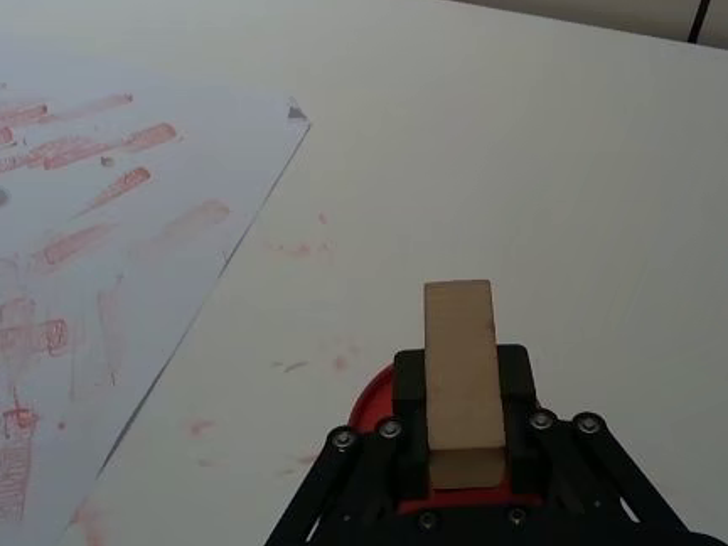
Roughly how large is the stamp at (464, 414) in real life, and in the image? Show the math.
Real span ≈ 4.9 cm
Edge pixels: (459, 280), (468, 489)
Span in the image = √((468 − 459)² + (489 − 280)²) = 209 px
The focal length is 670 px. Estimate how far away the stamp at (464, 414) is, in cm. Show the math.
Depth = focal length × real span / span in the image = 670 × 4.9 / 209 = 15.7 cm
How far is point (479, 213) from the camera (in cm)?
28.3
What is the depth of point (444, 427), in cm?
14.8
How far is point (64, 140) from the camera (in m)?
0.30
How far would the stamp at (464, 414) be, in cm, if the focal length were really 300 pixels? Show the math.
Depth = focal length × real span / span in the image = 300 × 4.9 / 209 = 7.0 cm
